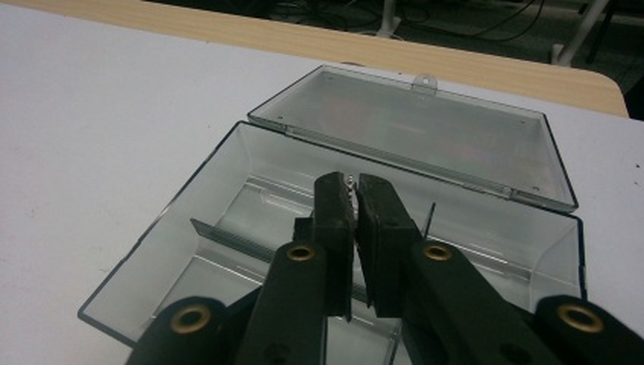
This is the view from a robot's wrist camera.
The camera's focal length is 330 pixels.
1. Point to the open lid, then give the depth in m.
424,130, 0.249 meters
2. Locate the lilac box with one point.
I don't see any lilac box in this image.
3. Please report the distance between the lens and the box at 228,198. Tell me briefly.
The distance between the lens and the box at 228,198 is 0.211 meters.
